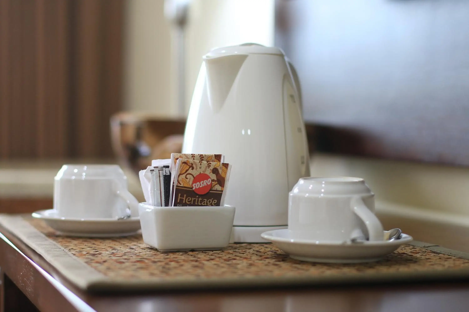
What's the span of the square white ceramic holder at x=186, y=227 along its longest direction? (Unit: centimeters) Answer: About 9.3 cm, I think.
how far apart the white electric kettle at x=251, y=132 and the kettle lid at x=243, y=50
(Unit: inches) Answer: It's about 3.8 in.
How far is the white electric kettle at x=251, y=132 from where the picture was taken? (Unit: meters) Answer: 1.021 m or so.
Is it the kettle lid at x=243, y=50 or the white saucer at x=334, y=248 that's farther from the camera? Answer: The kettle lid is the more distant one.
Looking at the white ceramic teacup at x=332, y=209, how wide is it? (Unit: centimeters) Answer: Around 8.4 cm across.
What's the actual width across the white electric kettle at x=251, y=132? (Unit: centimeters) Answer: It measures about 13.9 cm.
